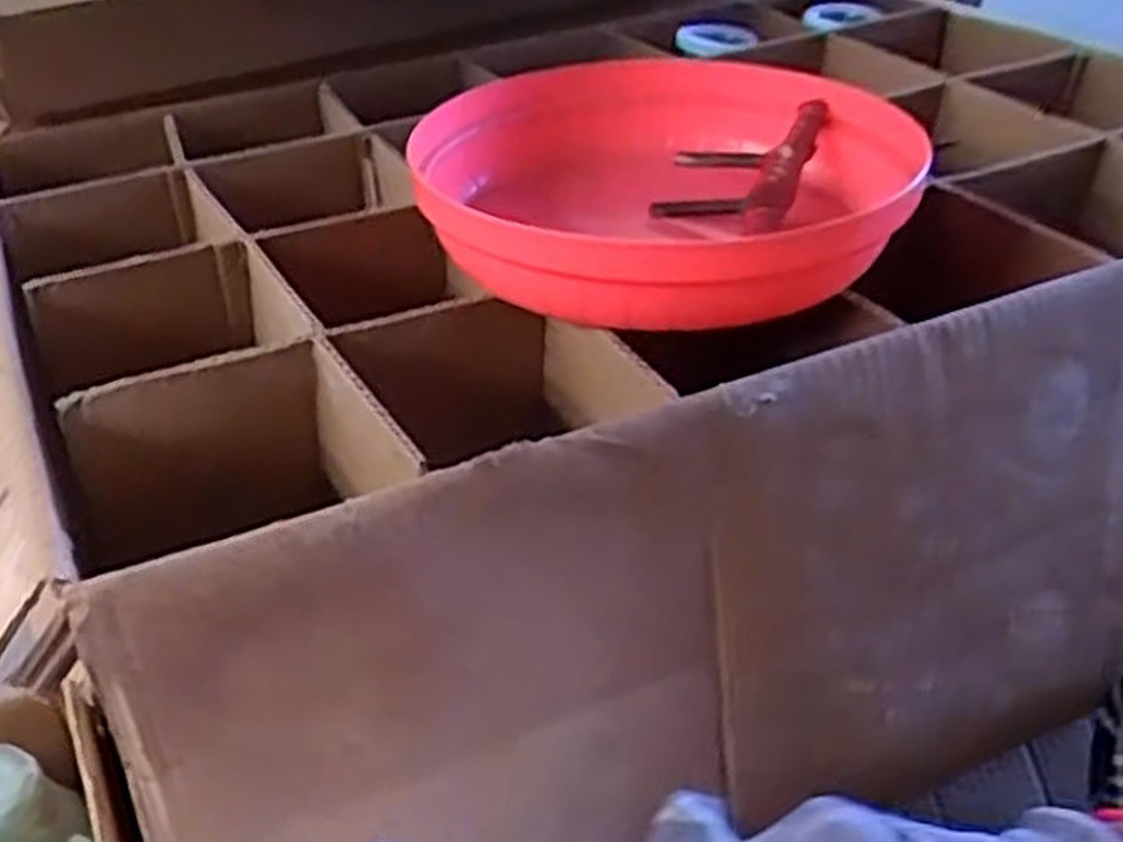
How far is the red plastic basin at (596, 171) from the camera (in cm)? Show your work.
Opposite edges: (411, 184), (928, 184)
Actual size ≈ 24.3 cm
Apparent size = 928 - 411 = 517 px
Focal length ≈ 1080 px
Depth = focal length * actual size / apparent size = 1080 * 24.3 / 517 = 50.8 cm
